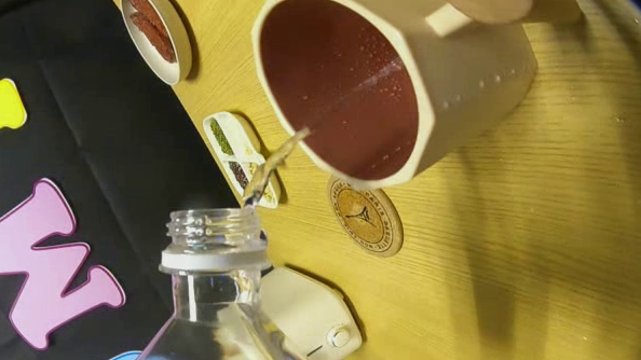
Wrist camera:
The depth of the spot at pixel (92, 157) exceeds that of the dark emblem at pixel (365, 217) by 29.8 cm.
